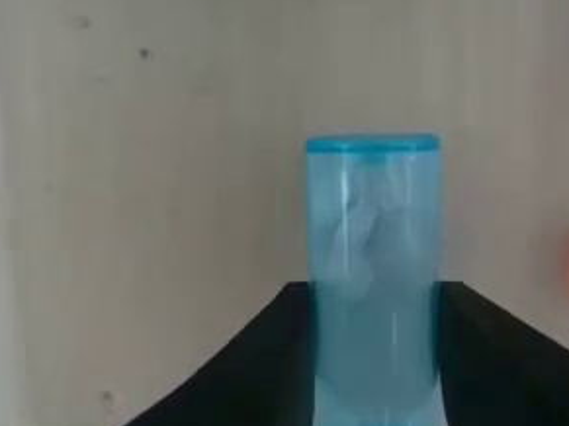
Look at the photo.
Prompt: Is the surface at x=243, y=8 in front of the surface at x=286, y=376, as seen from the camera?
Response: nope

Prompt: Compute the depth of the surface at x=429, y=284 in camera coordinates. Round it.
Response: 10 cm

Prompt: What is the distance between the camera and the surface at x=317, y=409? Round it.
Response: 10 cm

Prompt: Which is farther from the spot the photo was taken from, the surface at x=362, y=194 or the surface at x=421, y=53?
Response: the surface at x=421, y=53

